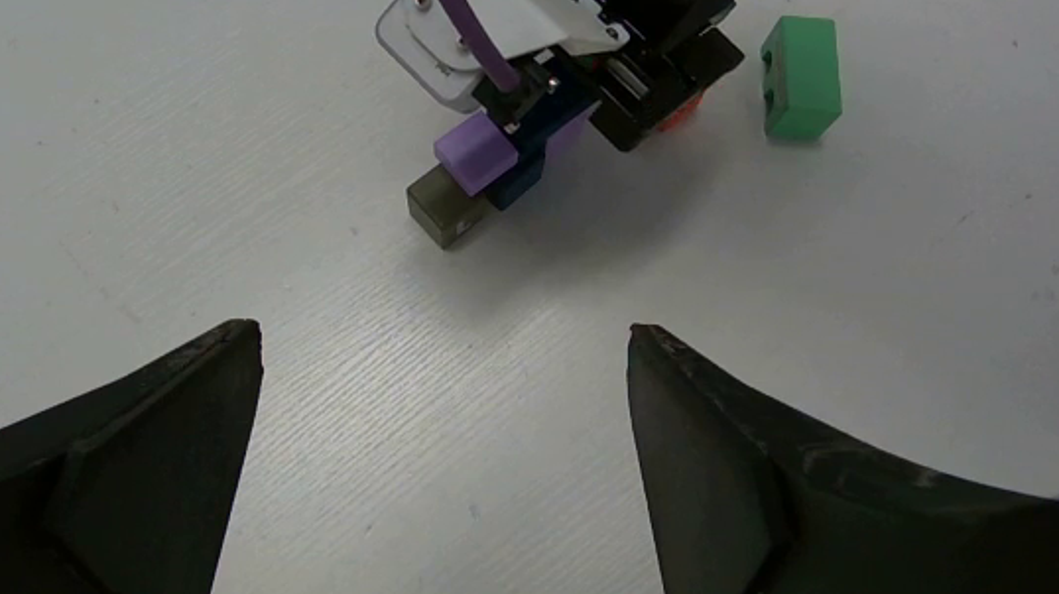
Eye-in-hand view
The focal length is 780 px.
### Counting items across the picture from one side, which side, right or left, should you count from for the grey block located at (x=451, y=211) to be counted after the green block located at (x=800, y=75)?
Right

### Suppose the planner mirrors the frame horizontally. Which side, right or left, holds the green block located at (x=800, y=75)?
Left

